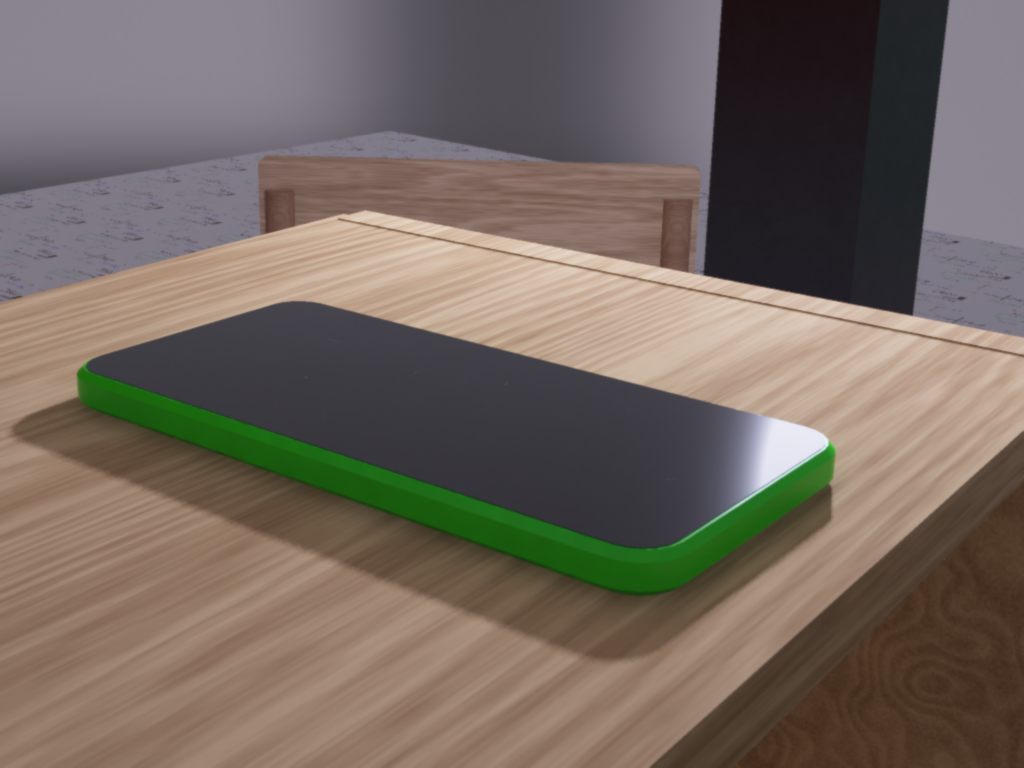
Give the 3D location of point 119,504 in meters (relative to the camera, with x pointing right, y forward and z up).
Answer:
(-0.070, 0.266, -0.021)

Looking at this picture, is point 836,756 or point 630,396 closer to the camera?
point 630,396

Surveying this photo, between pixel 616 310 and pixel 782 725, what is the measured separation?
5.22 inches

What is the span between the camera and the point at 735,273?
11.507ft

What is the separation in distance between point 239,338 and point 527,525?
11.2 cm

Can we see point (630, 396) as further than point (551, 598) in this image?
Yes

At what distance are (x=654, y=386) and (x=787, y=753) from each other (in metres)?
0.15

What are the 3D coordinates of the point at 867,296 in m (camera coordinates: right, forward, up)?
(0.804, 3.383, 0.198)

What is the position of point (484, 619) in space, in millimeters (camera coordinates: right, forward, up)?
(-4, 229, -36)

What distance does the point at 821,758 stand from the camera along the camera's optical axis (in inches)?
16.59

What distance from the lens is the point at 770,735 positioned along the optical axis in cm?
42.9

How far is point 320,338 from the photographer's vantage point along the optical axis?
13.07 inches

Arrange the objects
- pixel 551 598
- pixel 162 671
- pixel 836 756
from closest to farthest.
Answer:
pixel 162 671
pixel 551 598
pixel 836 756

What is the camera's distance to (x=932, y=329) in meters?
0.38

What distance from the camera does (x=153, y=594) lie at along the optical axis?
0.23 metres

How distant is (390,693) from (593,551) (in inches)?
1.75

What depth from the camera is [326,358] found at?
319mm

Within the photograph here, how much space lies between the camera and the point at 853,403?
324 mm

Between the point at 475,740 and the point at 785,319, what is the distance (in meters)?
0.21

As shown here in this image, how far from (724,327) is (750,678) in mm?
170

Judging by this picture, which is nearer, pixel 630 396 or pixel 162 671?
pixel 162 671

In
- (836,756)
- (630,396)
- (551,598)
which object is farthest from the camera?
(836,756)

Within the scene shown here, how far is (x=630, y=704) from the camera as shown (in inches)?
8.14
